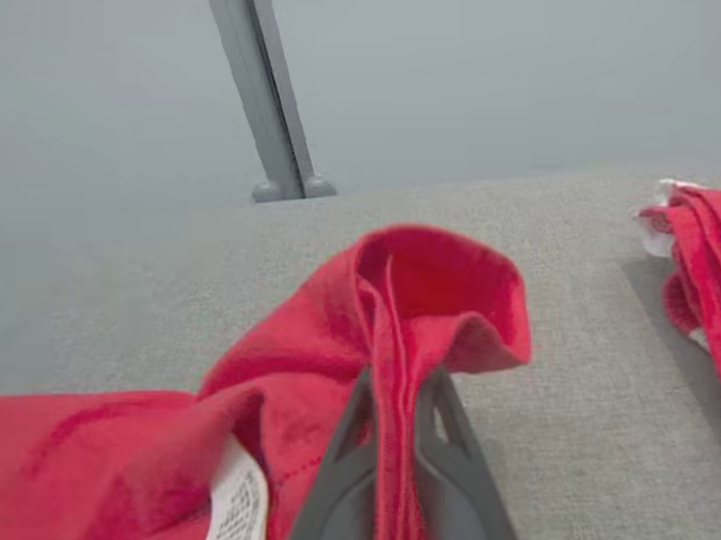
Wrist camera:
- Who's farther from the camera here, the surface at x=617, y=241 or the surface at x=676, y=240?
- The surface at x=617, y=241
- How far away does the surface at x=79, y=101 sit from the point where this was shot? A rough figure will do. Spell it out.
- Sixty-nine centimetres
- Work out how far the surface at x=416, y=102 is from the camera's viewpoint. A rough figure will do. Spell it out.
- Sixty-five centimetres
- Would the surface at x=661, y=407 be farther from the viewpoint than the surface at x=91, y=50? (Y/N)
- N
